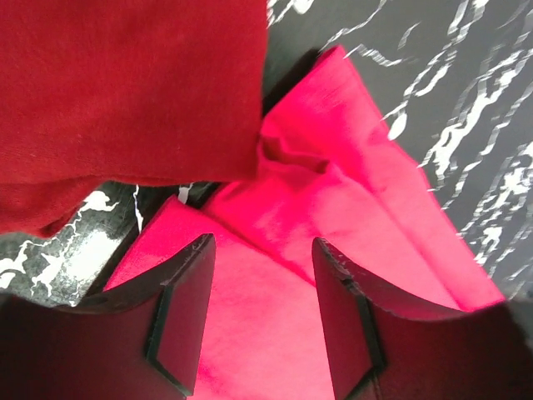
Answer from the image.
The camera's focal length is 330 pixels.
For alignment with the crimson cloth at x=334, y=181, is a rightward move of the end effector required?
yes
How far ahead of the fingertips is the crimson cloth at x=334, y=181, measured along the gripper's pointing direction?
approximately 47 millimeters
